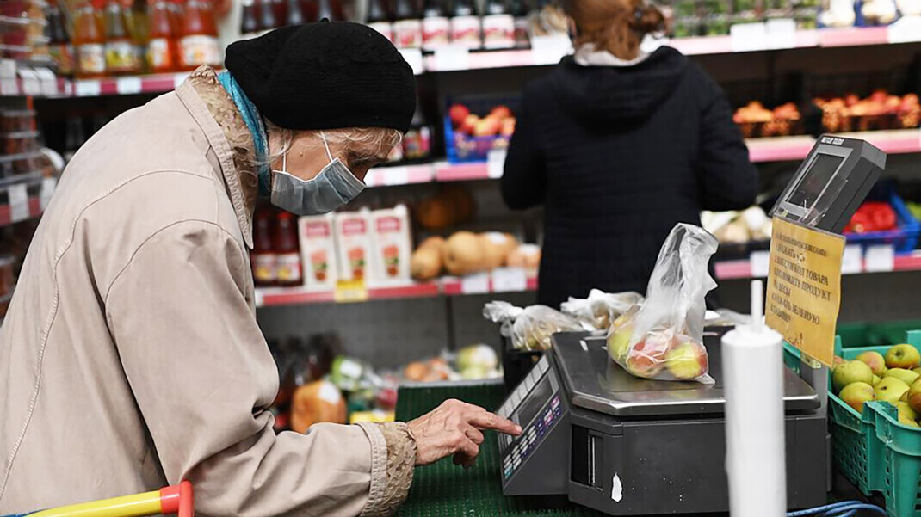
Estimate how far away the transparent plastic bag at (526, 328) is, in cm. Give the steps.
Edges: (483, 316), (582, 326)
Real span ≈ 20.6 cm
Span in the image = √((582 − 483)² + (326 − 316)²) = 100 px
Focal length ≈ 910 px
Depth = focal length × real span / span in the image = 910 × 20.6 / 100 = 187.5 cm
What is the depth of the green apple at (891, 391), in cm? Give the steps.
Edges: (873, 388), (909, 388)
Real span ≈ 5.4 cm
Span in the image = 909 − 873 = 36 px
Depth = focal length × real span / span in the image = 910 × 5.4 / 36 = 136.5 cm
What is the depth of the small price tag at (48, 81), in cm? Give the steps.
Edges: (43, 67), (52, 96)
Real span ≈ 10.3 cm
Span in the image = √((52 − 43)² + (96 − 67)²) = 30 px
Depth = focal length × real span / span in the image = 910 × 10.3 / 30 = 312.4 cm
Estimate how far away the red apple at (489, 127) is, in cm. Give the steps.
Edges: (474, 126), (501, 126)
Real span ≈ 10.3 cm
Span in the image = 501 − 474 = 27 px
Depth = focal length × real span / span in the image = 910 × 10.3 / 27 = 347.1 cm
